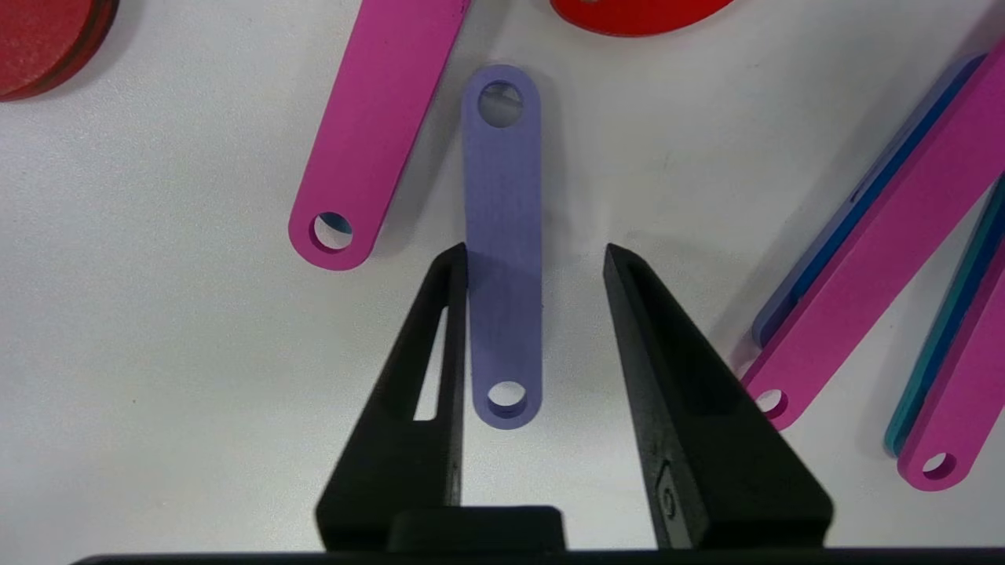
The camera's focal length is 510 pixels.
**Question:** How long is the purple strip in reality?
(A) 14 inches (B) 2 inches (C) 3 inches (D) 7 inches
**Answer:** (C)

**Question:** What is the direct line distance between the counter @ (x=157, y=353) and the purple strip @ (x=503, y=235)?
(A) 8 inches (B) 4 inches
**Answer:** (B)

**Question:** From where this photo was taken, how far away is the counter?
(A) 11 inches (B) 3 inches (C) 5 inches
**Answer:** (C)

**Question:** Before I pick it up, is the purple strip wider than 1.6 inches?
(A) No (B) Yes
**Answer:** (A)

